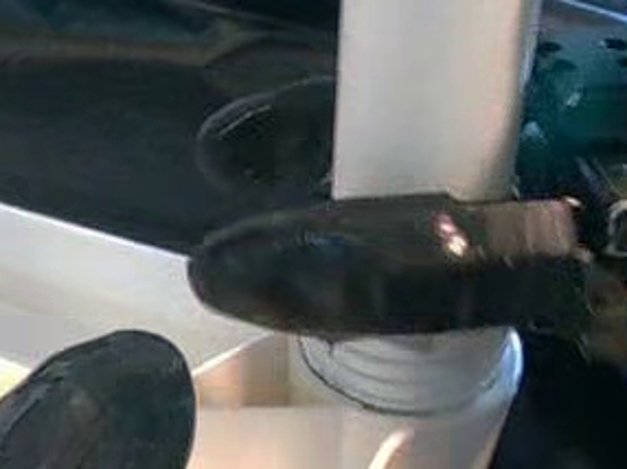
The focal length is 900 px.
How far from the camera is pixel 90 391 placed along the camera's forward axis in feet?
0.259

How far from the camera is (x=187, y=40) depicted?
0.379m

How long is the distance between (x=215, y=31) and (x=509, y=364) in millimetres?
231

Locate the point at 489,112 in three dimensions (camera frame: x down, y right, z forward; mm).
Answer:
(-23, 34, 174)

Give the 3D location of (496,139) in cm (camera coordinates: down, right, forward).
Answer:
(-1.9, 3.7, 17.8)

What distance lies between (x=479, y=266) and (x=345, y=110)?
46 millimetres

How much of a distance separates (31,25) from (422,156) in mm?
245

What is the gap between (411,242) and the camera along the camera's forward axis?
0.155 metres

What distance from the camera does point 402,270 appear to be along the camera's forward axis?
6.10 inches

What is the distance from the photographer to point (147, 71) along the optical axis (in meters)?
0.360

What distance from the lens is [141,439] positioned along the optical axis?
0.084m

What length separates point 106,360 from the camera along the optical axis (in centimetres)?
8.6

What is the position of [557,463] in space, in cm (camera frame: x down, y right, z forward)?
(5.5, 5.9, 21.1)

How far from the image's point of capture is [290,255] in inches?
6.17

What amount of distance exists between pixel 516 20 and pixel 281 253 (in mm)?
62

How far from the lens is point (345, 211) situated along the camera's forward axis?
0.522 ft
